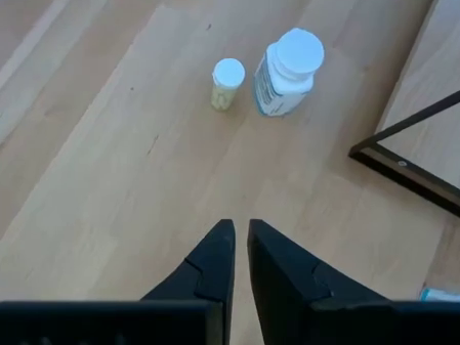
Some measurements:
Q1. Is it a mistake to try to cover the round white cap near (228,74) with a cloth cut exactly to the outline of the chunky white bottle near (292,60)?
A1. No

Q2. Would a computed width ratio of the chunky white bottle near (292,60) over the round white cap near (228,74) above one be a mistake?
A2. No

